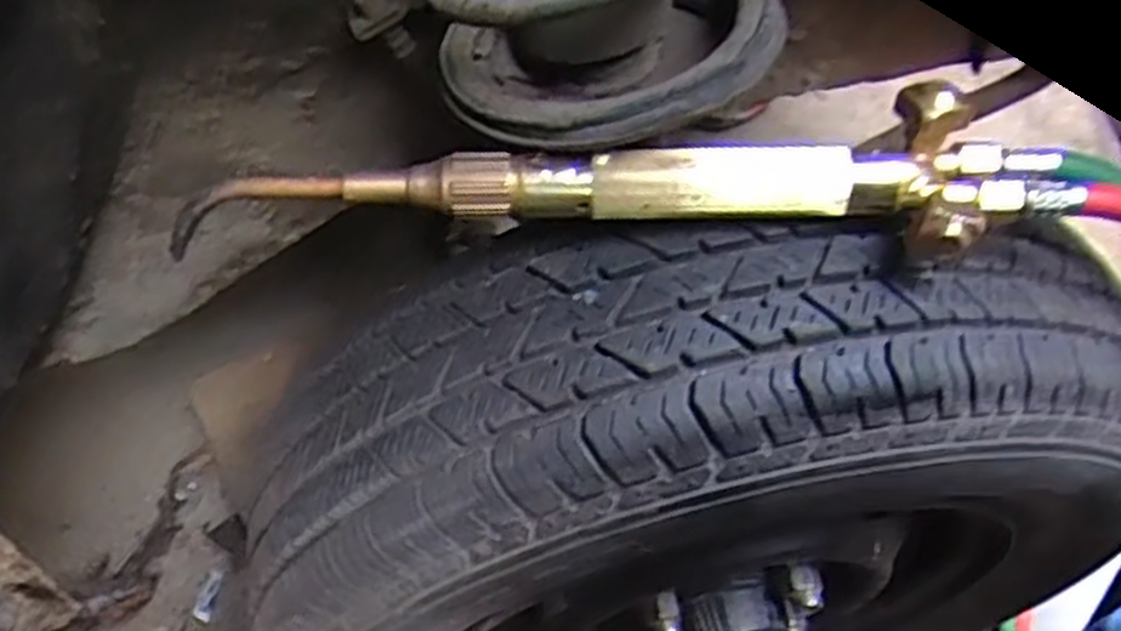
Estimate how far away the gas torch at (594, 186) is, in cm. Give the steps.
Edge pixels: (212, 186), (1118, 180)
True size ~ 35.7 cm
Size in the image = sqrt((1118 - 212)**2 + (186 - 180)**2) = 906 px
Focal length ~ 940 px
Distance from the camera = focal length * true size / size in the image = 940 * 35.7 / 906 = 37.0 cm
